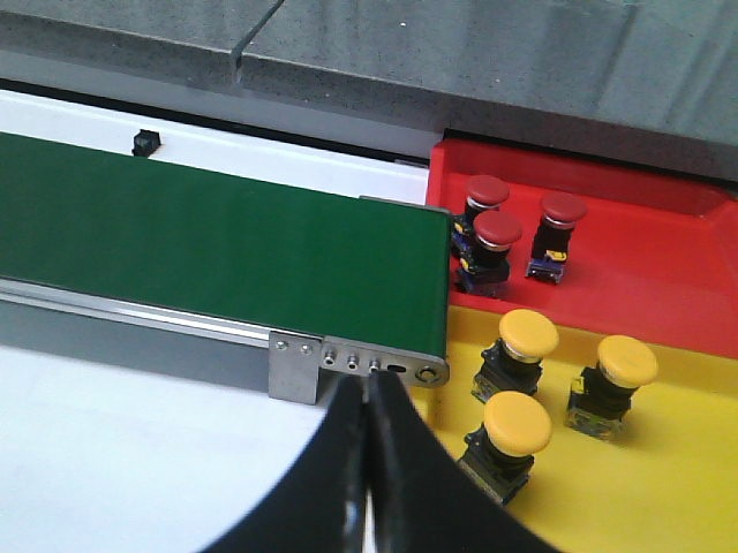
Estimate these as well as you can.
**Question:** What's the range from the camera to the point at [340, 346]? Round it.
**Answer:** 35 cm

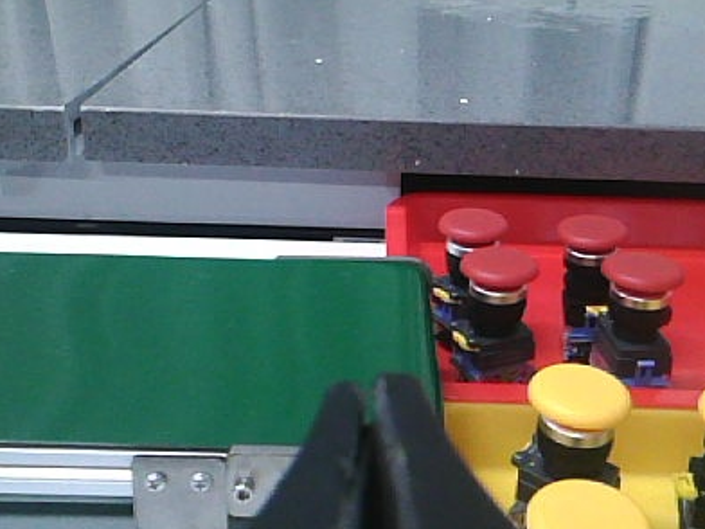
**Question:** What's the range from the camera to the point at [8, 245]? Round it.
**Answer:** 62 cm

